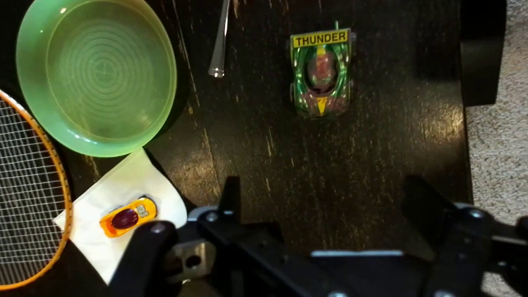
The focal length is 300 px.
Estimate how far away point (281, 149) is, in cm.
33.4
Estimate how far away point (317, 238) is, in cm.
34.7
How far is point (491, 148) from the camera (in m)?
0.668
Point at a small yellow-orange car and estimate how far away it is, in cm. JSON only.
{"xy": [127, 217], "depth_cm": 36.4}
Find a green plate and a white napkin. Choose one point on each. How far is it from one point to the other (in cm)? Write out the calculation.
Green plate: pixel (31, 78), depth ≈ 34.6 cm
White napkin: pixel (165, 201), depth ≈ 36.7 cm
Gap across the image ≈ 20.5 cm
Depth gap = 36.7 − 34.6 = 2.1 cm
Straight-line distance = √(gap across the image² + depth gap²) = √(20.5² + 2.1²) = 20.6 cm
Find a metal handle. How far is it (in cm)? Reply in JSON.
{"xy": [221, 45], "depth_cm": 31.9}
